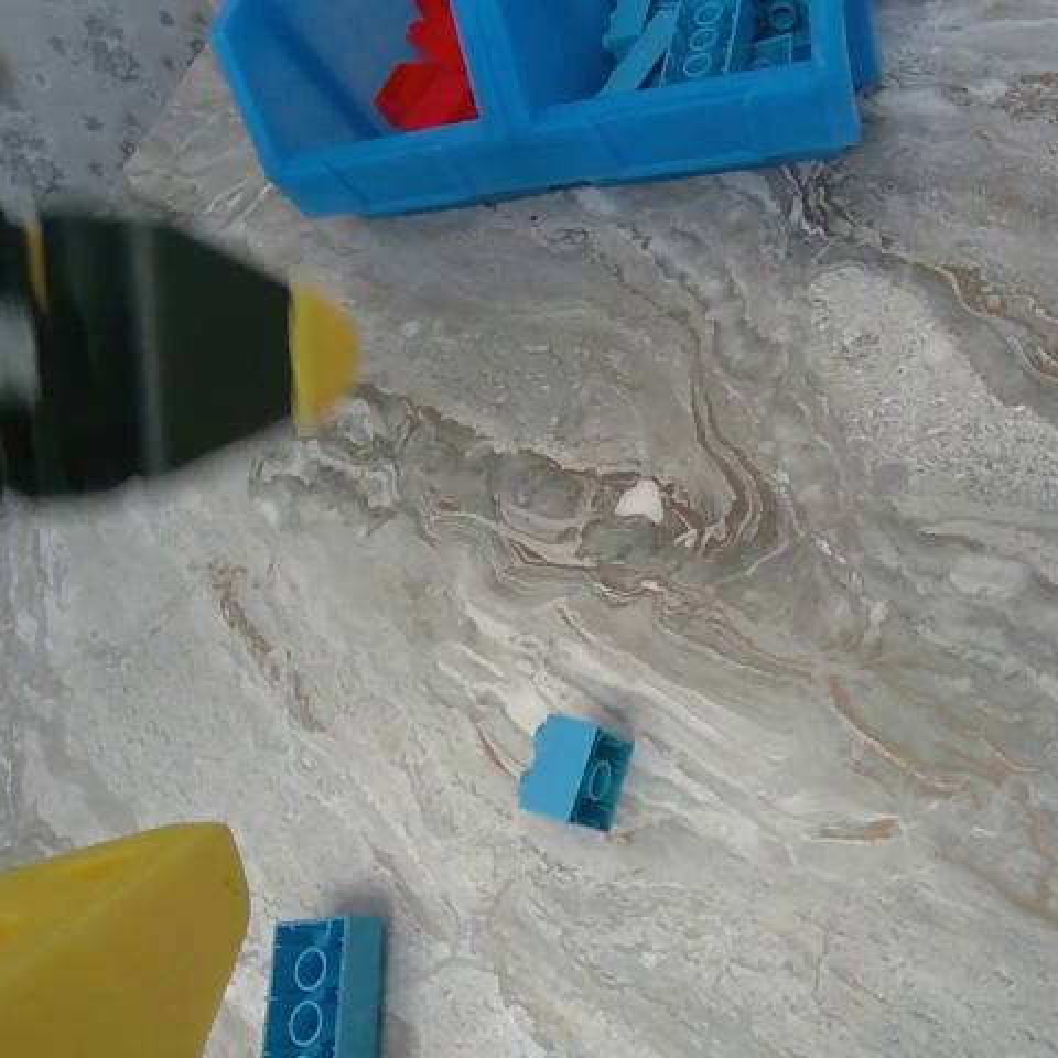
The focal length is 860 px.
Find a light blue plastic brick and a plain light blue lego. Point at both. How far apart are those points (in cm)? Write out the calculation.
Light blue plastic brick: pixel (327, 970), depth ≈ 28.7 cm
Plain light blue lego: pixel (571, 783), depth ≈ 27.3 cm
Offset in the image plane ≈ 10.8 cm
Depth offset = 28.7 - 27.3 = 1.4 cm
Distance = √(offset in the image plane² + depth offset²) = √(10.8² + 1.4²) = 10.9 cm
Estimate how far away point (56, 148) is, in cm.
65.2
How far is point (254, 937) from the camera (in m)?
0.328
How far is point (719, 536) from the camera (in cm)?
32.7
